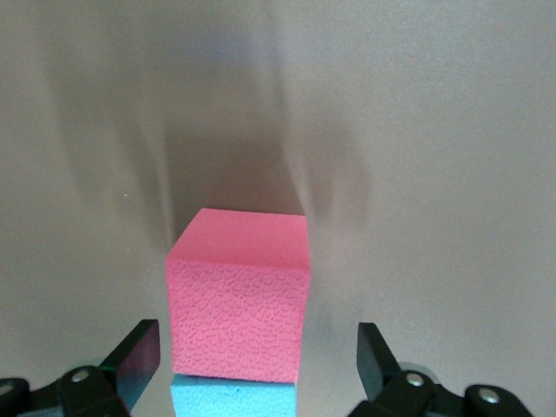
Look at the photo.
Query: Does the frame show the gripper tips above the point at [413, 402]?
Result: Yes.
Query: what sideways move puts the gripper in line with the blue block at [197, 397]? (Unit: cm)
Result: 2.7 cm left, approximately.
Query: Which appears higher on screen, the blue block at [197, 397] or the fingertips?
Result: The fingertips are higher in the image.
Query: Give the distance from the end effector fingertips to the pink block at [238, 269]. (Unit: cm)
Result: 5.3 cm.
